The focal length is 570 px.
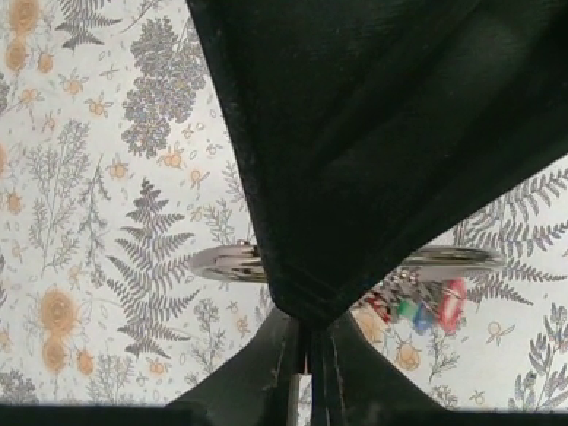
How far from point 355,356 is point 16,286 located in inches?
21.70

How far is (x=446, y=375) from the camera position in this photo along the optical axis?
0.395m

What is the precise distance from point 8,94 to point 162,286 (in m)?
0.256

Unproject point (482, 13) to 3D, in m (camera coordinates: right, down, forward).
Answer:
(0.026, -0.026, 0.072)

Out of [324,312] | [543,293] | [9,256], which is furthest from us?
[9,256]

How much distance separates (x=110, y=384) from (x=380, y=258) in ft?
1.583

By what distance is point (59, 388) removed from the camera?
21.58 inches

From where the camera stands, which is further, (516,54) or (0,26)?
(0,26)

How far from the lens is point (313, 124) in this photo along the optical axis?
0.281 feet

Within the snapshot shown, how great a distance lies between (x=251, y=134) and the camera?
88 millimetres

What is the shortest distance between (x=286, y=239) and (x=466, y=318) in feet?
1.068

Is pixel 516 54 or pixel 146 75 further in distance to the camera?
pixel 146 75

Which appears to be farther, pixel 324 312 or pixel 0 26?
pixel 0 26

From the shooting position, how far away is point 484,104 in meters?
0.079

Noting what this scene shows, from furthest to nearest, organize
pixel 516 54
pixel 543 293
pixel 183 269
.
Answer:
pixel 183 269 > pixel 543 293 > pixel 516 54

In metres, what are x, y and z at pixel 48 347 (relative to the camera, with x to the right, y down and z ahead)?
(-0.225, 0.130, 0.553)

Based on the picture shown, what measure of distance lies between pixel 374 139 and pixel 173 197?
421 mm

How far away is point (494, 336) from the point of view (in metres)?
0.382

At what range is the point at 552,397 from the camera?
365 mm

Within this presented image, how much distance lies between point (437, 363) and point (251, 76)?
0.359m

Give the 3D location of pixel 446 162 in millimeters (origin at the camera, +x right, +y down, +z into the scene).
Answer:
(25, -8, 85)

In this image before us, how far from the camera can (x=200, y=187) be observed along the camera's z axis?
1.578ft

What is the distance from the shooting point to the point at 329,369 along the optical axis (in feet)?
0.296
